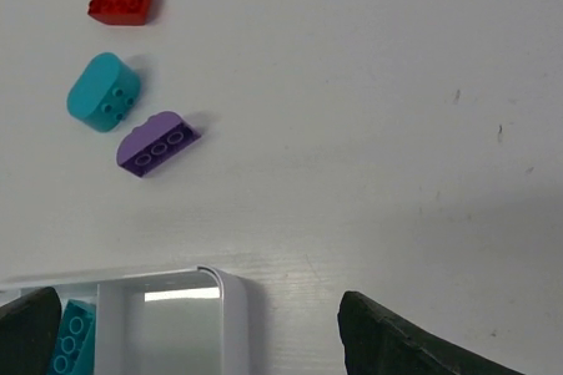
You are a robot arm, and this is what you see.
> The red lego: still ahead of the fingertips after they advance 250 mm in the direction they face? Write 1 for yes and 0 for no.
1
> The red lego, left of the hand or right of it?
left
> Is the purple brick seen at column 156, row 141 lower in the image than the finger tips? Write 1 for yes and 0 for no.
0
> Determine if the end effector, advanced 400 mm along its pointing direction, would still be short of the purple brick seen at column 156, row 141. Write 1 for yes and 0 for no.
0
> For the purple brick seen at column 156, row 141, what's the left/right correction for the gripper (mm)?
left: 41 mm
